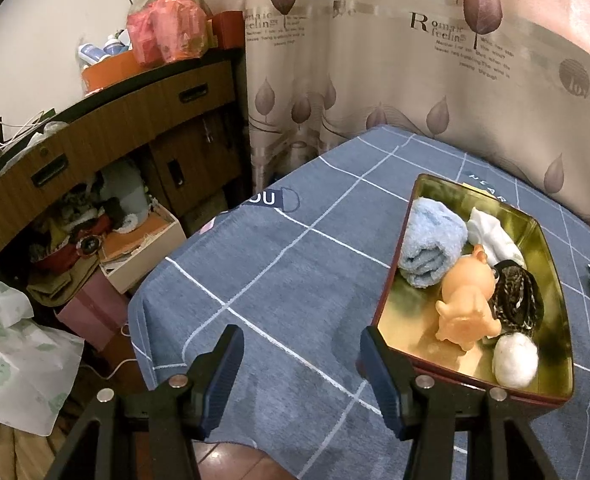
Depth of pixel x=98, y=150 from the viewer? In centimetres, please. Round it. 44 centimetres
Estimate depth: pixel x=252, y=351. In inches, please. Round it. 7 inches
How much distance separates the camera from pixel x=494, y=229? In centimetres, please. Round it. 20 centimetres
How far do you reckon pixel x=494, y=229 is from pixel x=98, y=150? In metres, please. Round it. 0.71 metres
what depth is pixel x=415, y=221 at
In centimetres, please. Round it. 24 centimetres
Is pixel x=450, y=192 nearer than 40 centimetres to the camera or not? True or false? true
